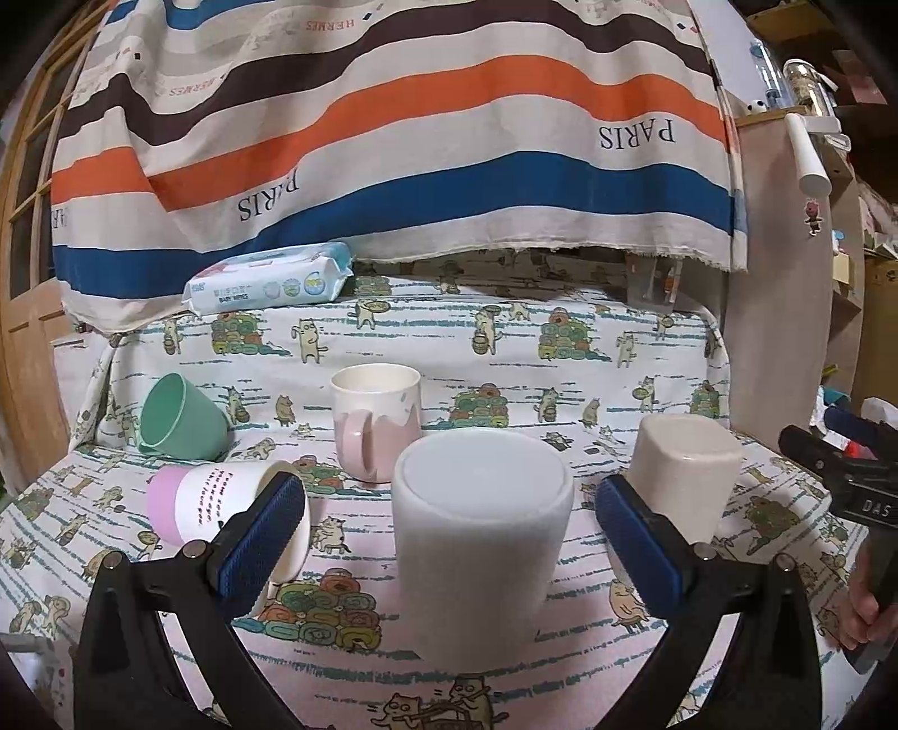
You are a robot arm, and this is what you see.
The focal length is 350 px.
1. Pulled directly away from the camera, would the pink-based white cup near (x=225, y=506) lead the way ahead of the pink-and-white mug?
no
2. Turn this picture upside down. Is the pink-and-white mug then on the right or left of the pink-based white cup near (x=225, y=506)?
left
3. After mirroring the image left-to-right, would the cream squarish cup near (x=682, y=478) sit to the right or left of the pink-and-white mug?
left
4. From the camera's view, which of right or left makes the statement 'the cream squarish cup near (x=682, y=478) lies to the ___ of the pink-based white cup near (x=225, y=506)' untrue?
left
5. Imagine walking toward the camera from a point far beyond both objects along its line of sight. Which would you reach first, the cream squarish cup near (x=682, y=478) or the pink-and-white mug?
the pink-and-white mug
